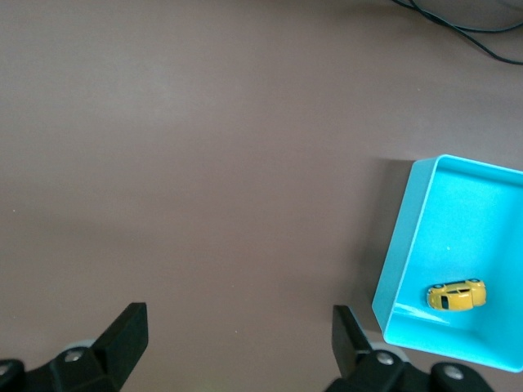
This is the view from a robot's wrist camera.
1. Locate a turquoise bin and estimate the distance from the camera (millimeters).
column 406, row 246, 490 mm
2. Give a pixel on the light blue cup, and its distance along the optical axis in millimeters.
Not in view
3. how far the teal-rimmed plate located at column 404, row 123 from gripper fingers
No teal-rimmed plate in this image
